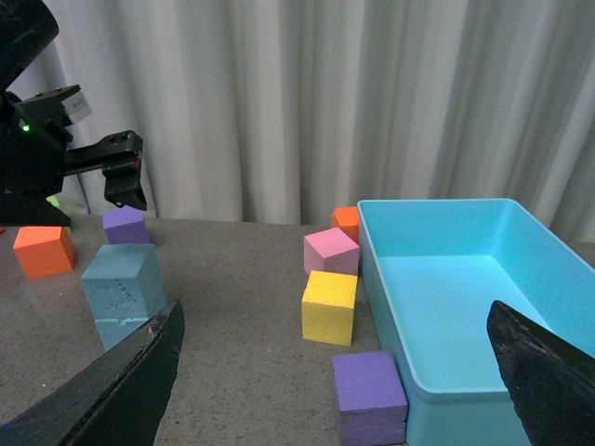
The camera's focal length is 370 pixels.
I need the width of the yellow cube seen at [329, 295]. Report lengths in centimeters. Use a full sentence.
The real width of the yellow cube seen at [329, 295] is roughly 5.7 centimeters.
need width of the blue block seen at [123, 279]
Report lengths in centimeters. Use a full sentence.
The true width of the blue block seen at [123, 279] is 8.8 centimeters.
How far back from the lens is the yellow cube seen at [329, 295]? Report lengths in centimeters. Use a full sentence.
The yellow cube seen at [329, 295] lies at roughly 42.6 centimeters from the camera.
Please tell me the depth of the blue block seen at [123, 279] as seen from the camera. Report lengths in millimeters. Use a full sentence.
In this image, the depth of the blue block seen at [123, 279] is roughly 371 millimeters.
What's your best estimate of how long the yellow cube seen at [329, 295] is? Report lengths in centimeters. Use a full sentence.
The longest visible dimension of the yellow cube seen at [329, 295] is 8.2 centimeters.
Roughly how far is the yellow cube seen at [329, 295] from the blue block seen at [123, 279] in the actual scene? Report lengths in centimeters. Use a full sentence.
From the yellow cube seen at [329, 295] to the blue block seen at [123, 279] it is 22.1 centimeters.
